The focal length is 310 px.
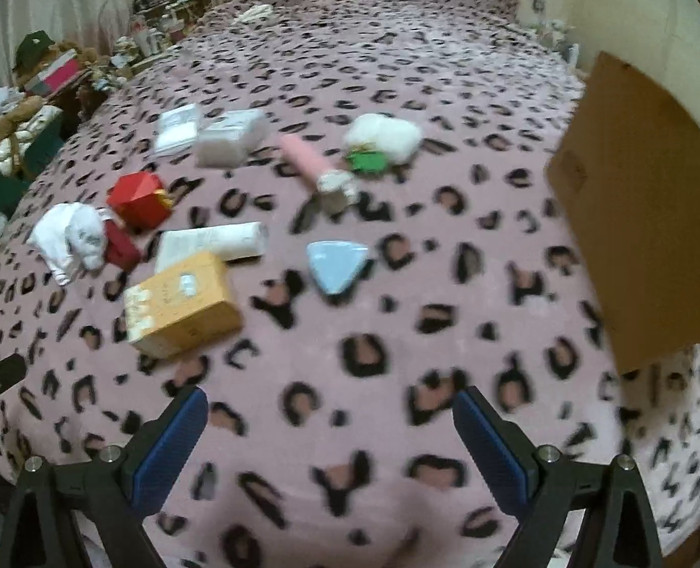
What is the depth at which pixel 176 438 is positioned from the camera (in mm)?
78

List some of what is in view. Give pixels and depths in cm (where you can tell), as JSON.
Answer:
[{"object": "tan box", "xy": [181, 300], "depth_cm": 18.8}, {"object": "open cardboard box", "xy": [640, 220]}]

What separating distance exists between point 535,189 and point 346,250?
0.217 meters

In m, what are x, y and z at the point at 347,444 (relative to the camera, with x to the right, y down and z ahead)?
(0.000, 0.103, 0.181)

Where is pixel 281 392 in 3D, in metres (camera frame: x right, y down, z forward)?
(-0.046, 0.073, 0.198)

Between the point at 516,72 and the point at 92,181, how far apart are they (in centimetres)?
84.1

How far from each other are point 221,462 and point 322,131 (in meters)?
0.342

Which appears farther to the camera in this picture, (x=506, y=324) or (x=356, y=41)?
(x=356, y=41)

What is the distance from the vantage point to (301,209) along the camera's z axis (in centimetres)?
26.7

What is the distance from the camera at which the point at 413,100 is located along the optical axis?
0.372 m

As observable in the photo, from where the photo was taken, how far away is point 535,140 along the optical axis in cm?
31.9

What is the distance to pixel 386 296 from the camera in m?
0.229

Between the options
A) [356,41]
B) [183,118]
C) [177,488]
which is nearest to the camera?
[177,488]

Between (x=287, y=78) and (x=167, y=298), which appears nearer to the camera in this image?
(x=167, y=298)

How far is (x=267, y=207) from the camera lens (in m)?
0.271

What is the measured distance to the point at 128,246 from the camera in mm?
247

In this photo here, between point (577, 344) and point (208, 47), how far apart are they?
3.688 feet

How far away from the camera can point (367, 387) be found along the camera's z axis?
0.656 feet
